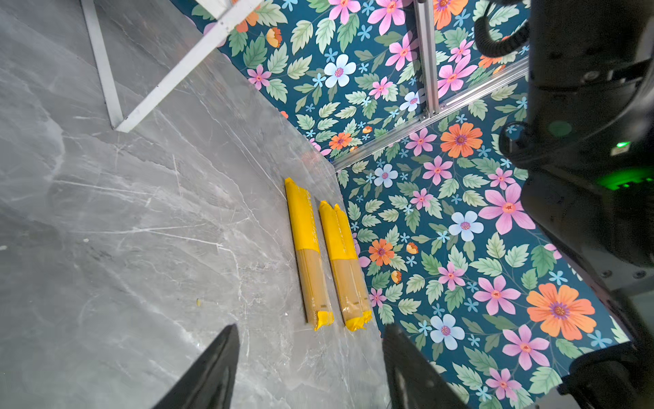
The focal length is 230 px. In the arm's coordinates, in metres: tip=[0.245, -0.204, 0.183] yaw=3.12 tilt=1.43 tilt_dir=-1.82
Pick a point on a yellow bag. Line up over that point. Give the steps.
Yellow bag: at (300, 209)
Spot straight below the gripper: (96, 396)
Gap right in the picture ≈ 0.173 m
Gap up in the picture ≈ 0.312 m
Picture right, in the arm's axes = (cos(yaw), sin(yaw)) = (cos(3.12), sin(3.12)) = (-1.000, 0.022)
Picture up, in the arm's axes = (-sin(yaw), cos(yaw)) = (-0.022, -1.000)
Move = gap right * picture right + gap up * picture up = 0.173 * (-1.000, 0.022) + 0.312 * (-0.022, -1.000) = (-0.180, -0.308) m
New position = tip + move = (0.245, -0.204) + (-0.180, -0.308) = (0.065, -0.512) m
Distance to move = sqrt((-0.180)^2 + (-0.308)^2) = 0.357 m
Lined up to begin with (within 0.02 m)? 0.357 >= 0.02, so no
